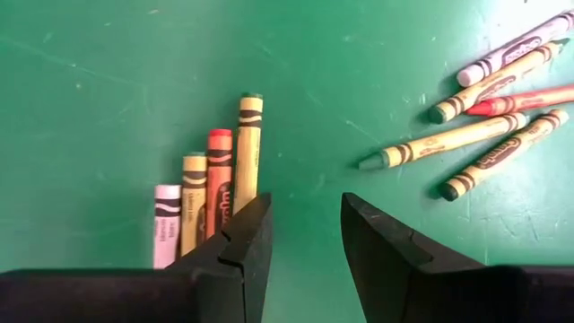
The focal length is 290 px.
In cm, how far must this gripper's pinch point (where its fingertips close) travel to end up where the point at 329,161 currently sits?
2.5

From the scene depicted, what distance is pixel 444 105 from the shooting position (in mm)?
133

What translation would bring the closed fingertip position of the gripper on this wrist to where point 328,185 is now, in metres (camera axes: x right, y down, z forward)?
(0.008, -0.008, 0.016)

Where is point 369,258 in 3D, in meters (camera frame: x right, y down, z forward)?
(0.023, 0.027, 0.080)

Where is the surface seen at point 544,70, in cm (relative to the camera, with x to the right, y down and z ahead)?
(13.8, -4.7, 15.4)

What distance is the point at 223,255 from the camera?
0.205 ft

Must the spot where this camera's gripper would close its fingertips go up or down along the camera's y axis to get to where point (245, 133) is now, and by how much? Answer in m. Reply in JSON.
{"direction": "up", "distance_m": 0.029}

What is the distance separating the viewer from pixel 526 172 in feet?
0.49

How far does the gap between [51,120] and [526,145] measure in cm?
20.4

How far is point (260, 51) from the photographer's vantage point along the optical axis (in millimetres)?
119

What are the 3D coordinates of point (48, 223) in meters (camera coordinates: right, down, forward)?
(-0.083, 0.022, 0.101)

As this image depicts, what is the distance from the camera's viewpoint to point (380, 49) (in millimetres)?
132

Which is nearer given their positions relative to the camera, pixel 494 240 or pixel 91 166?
pixel 91 166

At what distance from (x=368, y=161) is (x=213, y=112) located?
0.07 m

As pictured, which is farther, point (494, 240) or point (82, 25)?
point (494, 240)

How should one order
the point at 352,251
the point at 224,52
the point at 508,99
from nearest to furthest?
1. the point at 352,251
2. the point at 224,52
3. the point at 508,99

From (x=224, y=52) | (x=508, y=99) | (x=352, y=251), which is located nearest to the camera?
(x=352, y=251)

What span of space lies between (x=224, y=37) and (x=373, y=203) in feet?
0.31

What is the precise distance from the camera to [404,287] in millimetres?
64

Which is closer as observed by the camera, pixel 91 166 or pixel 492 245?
pixel 91 166

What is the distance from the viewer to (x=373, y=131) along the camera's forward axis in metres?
0.13

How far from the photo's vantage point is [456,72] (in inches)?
5.55

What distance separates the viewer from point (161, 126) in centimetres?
11.0

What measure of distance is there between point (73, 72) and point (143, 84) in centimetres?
2.4

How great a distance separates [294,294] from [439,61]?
125 mm

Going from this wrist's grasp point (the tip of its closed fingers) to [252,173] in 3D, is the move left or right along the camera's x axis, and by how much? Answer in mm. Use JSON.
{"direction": "left", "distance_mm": 23}

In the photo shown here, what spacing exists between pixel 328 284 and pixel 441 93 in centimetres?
10.3
